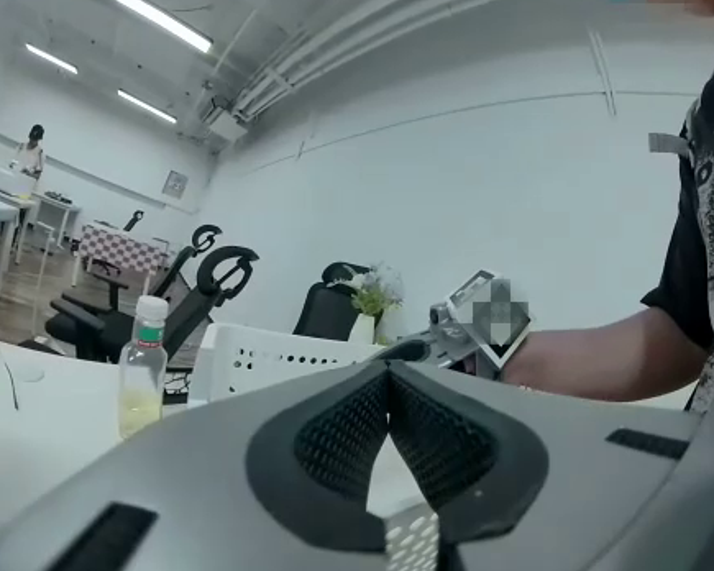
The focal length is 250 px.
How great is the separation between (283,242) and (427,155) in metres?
1.499

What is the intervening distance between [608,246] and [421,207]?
0.927 m

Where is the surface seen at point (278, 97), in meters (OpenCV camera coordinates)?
(-0.971, -2.109, 2.314)

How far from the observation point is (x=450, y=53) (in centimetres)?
123.8

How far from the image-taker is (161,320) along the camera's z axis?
11.77 inches

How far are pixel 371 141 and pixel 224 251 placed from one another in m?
1.450

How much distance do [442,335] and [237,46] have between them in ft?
13.888

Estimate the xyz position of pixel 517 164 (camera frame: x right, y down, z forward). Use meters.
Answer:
(0.762, -0.555, 0.937)

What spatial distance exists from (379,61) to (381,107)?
71.6 centimetres

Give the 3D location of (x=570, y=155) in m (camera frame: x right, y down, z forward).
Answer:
(0.946, -0.549, 0.765)

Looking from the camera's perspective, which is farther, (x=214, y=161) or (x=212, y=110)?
(x=214, y=161)

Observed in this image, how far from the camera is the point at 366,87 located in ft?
5.919

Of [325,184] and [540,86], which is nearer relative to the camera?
[540,86]

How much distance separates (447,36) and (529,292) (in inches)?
79.26

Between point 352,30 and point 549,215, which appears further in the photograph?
point 352,30

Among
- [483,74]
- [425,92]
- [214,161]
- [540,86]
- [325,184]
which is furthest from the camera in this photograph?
[214,161]

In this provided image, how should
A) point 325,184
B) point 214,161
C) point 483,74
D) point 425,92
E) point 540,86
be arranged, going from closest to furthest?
point 540,86, point 483,74, point 425,92, point 325,184, point 214,161

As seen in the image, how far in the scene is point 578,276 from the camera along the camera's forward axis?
2.506 feet

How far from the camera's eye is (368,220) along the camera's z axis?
1.549 meters

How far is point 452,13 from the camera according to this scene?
87.2 centimetres

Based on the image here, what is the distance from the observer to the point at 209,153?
523.9 centimetres

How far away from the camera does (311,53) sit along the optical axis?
177.7 centimetres

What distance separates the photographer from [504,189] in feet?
3.221
